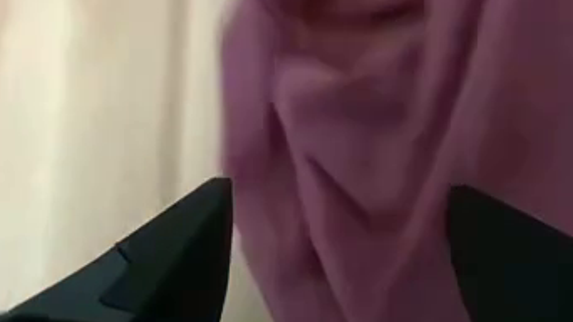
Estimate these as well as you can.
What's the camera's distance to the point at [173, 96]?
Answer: ~16.5cm
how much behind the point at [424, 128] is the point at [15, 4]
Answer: ~6.9cm
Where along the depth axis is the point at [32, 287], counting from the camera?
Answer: ~17.0cm
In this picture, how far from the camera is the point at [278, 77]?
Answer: ~12.9cm
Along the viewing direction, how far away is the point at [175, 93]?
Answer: ~16.5cm
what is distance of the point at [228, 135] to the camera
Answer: ~14.4cm
